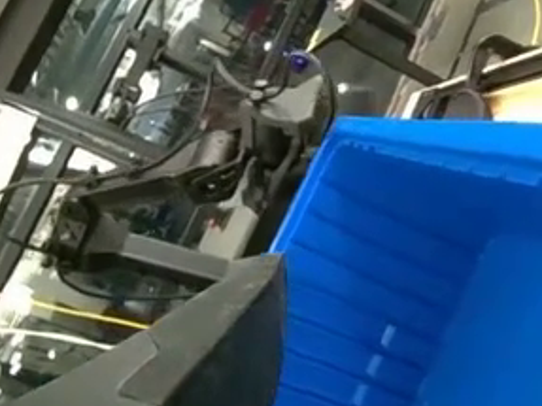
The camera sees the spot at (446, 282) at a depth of 618 mm.
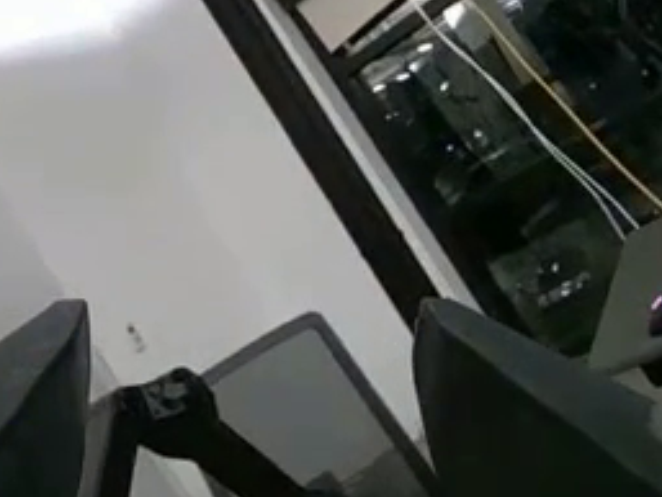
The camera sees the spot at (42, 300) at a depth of 3122 mm.
